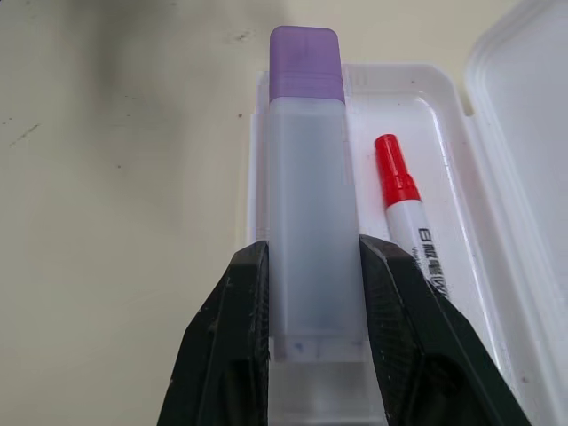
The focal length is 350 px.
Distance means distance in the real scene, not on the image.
distance the point at (341, 326) to the point at (164, 59) - 163 millimeters
closer one (the point at (199, 133), the point at (314, 356)) - the point at (314, 356)
the point at (429, 254) observed depth - 130 millimeters
Euclidean the point at (136, 171)–the point at (199, 133) - 33 millimeters
farther from viewpoint the point at (211, 88) vs the point at (341, 326) - the point at (211, 88)
